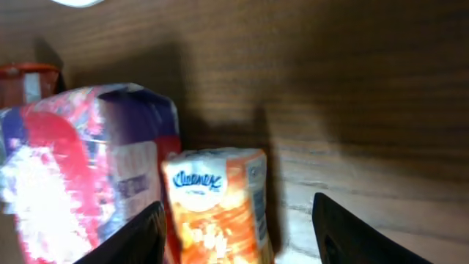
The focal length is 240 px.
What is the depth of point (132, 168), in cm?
11.8
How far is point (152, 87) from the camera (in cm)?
16.5
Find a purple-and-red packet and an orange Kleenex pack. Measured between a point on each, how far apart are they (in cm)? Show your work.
Purple-and-red packet: pixel (80, 169), depth ≈ 11.6 cm
Orange Kleenex pack: pixel (215, 213), depth ≈ 11.5 cm
Gap across the image ≈ 7.0 cm
Depth gap = 11.6 - 11.5 = 0.1 cm
Total distance = √(gap across the image² + depth gap²) = √(7.0² + 0.1²) = 7.0 cm
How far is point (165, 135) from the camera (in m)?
0.141
